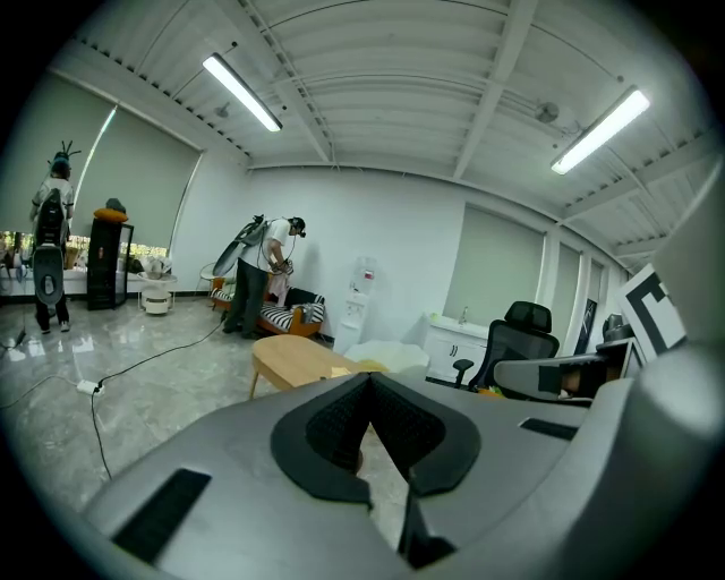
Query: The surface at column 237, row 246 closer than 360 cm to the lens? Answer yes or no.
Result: Yes.
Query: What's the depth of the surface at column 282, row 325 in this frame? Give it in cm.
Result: Around 178.9 cm.
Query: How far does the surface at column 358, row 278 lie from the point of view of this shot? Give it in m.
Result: Around 2.062 m.
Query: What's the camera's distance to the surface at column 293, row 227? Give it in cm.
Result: Around 190.1 cm.
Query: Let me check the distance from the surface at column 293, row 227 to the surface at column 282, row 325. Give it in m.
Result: Around 1.161 m.
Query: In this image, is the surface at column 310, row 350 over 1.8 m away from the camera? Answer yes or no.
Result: No.
